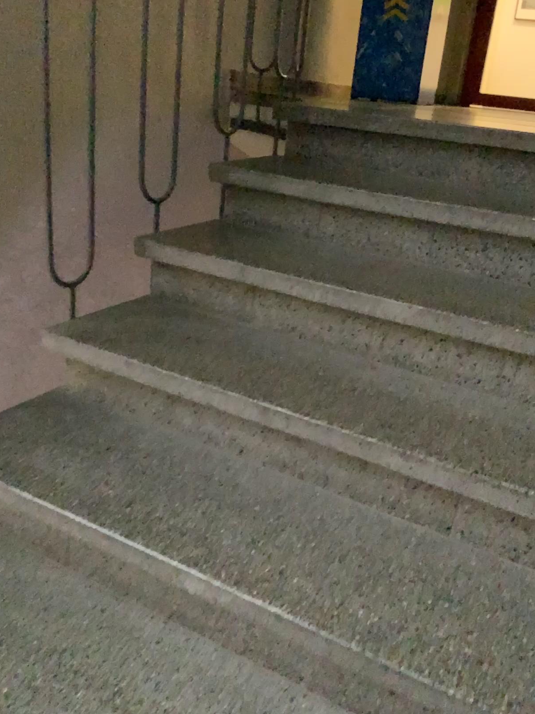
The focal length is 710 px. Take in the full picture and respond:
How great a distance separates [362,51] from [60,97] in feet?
6.96

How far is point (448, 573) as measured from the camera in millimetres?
1170

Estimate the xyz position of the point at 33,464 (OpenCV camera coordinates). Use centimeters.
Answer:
(-45, 21, 136)

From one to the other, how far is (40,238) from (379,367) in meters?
1.07

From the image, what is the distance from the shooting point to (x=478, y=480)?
1.17m

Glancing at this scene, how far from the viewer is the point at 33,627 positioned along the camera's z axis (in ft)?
3.91

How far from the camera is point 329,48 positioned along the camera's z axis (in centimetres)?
379

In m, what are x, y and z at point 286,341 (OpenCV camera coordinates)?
(0.04, -0.04, 1.63)

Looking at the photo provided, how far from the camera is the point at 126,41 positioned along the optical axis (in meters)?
2.17

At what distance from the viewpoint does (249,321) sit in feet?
5.56

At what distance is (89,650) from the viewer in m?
1.16

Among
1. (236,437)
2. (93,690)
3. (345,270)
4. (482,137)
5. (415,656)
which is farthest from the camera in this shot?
(482,137)

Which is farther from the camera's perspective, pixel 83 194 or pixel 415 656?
pixel 83 194

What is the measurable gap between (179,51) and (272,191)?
0.44m

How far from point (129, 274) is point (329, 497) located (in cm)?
145

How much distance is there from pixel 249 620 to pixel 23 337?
1.22m

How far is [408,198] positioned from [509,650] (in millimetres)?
1102

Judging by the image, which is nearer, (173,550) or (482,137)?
(173,550)

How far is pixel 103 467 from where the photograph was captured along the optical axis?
1367 millimetres

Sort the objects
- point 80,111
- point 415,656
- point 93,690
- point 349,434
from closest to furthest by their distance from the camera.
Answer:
point 415,656 < point 93,690 < point 349,434 < point 80,111

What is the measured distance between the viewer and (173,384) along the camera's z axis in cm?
144

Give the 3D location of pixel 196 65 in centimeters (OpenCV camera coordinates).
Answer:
(-28, -116, 281)

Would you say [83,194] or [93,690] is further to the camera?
[83,194]
